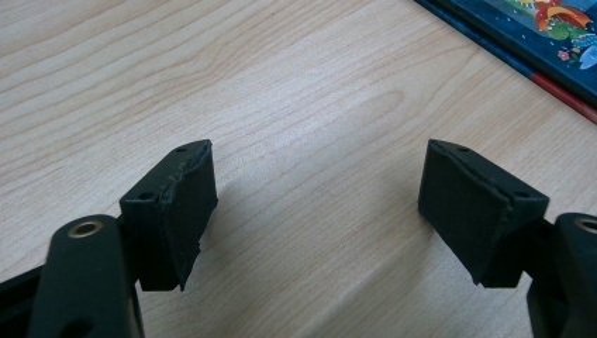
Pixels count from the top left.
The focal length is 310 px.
true distance pixel column 152, row 297 to pixel column 587, row 152: 16.3 cm
pixel column 438, row 113 depth (from camera): 12.3 cm
pixel column 544, row 165 to pixel column 152, row 297 depth separation: 2.1 cm
sensor-to-pixel column 251, row 106 distance: 12.3 cm
pixel column 47, row 109 depth from viewpoint: 12.2 cm
pixel column 286, row 59 observed depth: 13.4 cm
